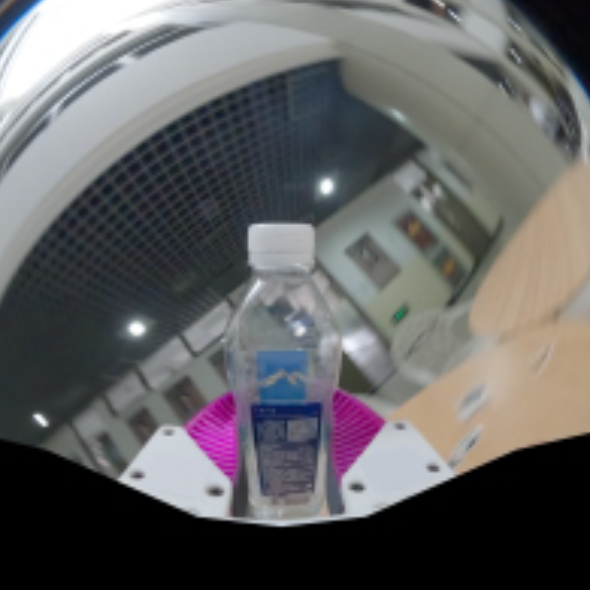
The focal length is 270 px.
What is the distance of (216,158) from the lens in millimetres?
1772

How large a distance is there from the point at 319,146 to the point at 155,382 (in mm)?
4177

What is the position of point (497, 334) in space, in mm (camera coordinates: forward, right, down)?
(567, 569, 115)

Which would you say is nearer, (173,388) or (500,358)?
(500,358)

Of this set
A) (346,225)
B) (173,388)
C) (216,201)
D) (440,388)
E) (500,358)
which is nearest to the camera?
(500,358)

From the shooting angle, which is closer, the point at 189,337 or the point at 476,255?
the point at 189,337

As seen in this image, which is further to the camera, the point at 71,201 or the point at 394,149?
the point at 394,149

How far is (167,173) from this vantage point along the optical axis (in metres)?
1.551

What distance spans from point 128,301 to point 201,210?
1.188 m

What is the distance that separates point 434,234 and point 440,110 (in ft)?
12.328

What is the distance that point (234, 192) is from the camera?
2.245 m

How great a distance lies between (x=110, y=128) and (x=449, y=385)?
6.565 feet

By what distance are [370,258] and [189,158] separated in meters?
3.544

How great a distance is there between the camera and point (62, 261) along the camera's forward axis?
4.341 ft

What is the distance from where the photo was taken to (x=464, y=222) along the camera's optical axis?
4774 mm

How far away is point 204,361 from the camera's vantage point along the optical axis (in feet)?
12.832

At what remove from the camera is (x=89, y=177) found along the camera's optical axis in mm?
1086

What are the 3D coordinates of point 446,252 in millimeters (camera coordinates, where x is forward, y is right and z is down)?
(4570, 2999, -807)

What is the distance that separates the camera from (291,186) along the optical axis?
284.3cm

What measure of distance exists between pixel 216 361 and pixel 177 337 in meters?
0.743

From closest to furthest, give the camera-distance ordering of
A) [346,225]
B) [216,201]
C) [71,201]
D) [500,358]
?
[500,358], [71,201], [216,201], [346,225]

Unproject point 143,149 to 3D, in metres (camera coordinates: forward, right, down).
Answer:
(1.275, -0.942, -0.911)

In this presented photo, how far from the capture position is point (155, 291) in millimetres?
2551
